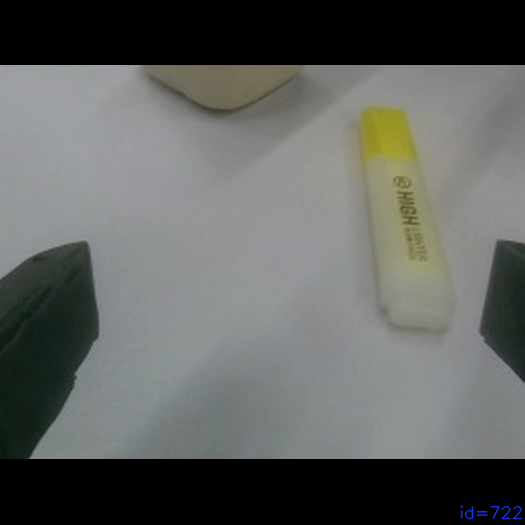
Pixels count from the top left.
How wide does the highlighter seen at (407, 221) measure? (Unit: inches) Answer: 1 in wide.
